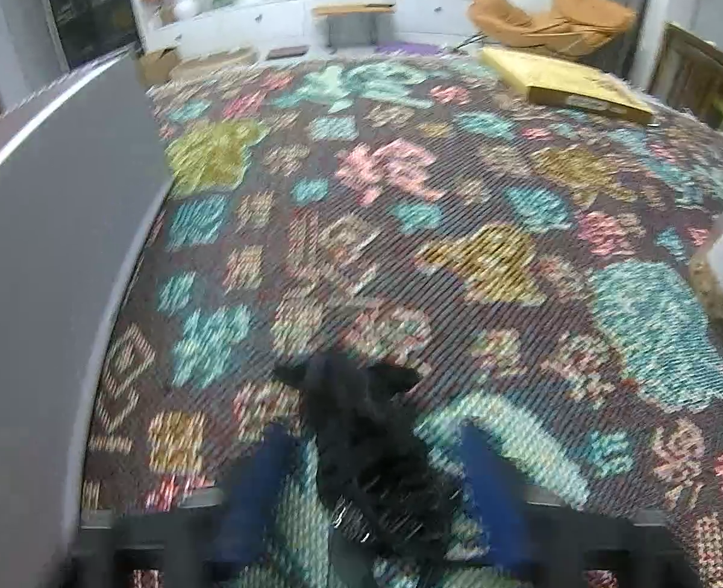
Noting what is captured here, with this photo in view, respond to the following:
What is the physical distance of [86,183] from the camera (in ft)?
0.401

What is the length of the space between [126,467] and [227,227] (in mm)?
129

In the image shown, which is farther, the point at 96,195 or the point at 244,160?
the point at 244,160

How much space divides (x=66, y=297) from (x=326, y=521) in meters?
0.127

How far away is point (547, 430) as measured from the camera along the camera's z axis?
0.118 m

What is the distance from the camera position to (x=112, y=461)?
0.112 m

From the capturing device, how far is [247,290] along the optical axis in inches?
6.38

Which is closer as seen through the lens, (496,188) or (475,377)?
(475,377)

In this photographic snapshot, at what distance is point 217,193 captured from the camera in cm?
21.0

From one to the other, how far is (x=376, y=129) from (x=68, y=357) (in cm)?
23.6

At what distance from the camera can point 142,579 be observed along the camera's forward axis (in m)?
0.084

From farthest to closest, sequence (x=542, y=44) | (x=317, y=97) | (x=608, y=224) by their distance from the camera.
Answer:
1. (x=542, y=44)
2. (x=317, y=97)
3. (x=608, y=224)

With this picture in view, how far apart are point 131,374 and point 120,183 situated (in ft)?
0.307

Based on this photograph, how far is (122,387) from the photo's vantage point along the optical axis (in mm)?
132

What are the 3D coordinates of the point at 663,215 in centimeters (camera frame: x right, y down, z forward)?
(21.6, -6.3, 19.9)

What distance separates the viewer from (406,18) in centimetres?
201.2

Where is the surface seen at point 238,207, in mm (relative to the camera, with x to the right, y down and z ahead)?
(-70, -50, 200)

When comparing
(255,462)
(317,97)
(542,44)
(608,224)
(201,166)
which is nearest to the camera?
(255,462)

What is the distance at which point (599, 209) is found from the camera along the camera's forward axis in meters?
0.198

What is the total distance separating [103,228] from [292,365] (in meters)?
0.109

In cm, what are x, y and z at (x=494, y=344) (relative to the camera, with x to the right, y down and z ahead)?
(5.3, 2.0, 14.2)

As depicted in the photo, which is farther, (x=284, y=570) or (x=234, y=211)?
(x=234, y=211)

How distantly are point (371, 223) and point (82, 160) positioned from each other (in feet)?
0.468
